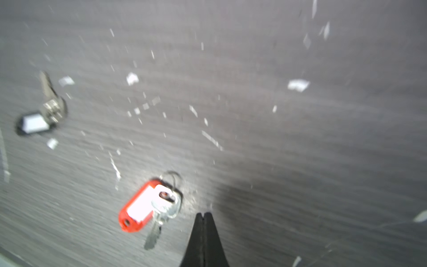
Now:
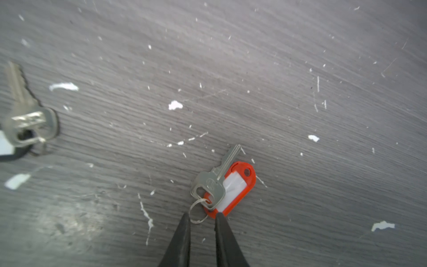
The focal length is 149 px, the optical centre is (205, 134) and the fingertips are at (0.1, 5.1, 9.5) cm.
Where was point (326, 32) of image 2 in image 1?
out of view
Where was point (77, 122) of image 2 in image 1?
[74, 104]
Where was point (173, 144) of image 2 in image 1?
[131, 112]
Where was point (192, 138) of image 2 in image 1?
[146, 106]
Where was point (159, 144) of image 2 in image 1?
[122, 114]
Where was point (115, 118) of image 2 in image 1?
[94, 98]
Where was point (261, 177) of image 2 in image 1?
[215, 138]
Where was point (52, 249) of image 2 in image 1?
[69, 184]
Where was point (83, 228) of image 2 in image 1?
[82, 173]
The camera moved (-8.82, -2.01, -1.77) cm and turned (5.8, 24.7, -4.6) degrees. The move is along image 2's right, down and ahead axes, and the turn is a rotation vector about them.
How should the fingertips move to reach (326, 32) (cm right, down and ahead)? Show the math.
Match in image 1: out of view, so can't triangulate
Depth by eye ≈ 17.1 cm
Right of the camera ≈ 13.9 cm
Down from the camera ≈ -10.9 cm
Offset = (right, down, depth) − fingertips = (13.9, -10.9, 17.1) − (0.1, 5.1, 9.5) = (13.8, -16.0, 7.6) cm
Would the fingertips close on that exact spot? no
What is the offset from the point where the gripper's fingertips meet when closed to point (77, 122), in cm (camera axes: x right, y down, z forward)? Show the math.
Match in image 1: (74, 104)
Lens distortion: small
Without the rotation = (74, 104) rotated by (-5.8, -24.7, 4.6) degrees = (-114, 80)
Disparity in x = -114 − 77 = -191 px
Pixels from centre = -114 − 205 = -319 px
Depth = (focal length × move right − pixels from centre × move ahead) ÷ disparity = (149 × (-8.82) − (-319) × (-1.77)) ÷ (-191) = (-1314.18 − 564.63) ÷ (-191) = -1878.81 ÷ (-191) = 9.8 cm
Right of the camera = (x − centre x) × depth ÷ focal length = (77 − 205) × 9.8 ÷ 149 = -8.4 cm
Down from the camera = (y − centre y) × depth ÷ focal length = (122 − 134) × 9.8 ÷ 149 = -0.8 cm
Offset = (right, down, depth) − fingertips = (-8.4, -0.8, 9.8) − (0.1, 5.1, 9.5) = (-8.5, -5.9, 0.3) cm
Would the fingertips close on that exact spot? no
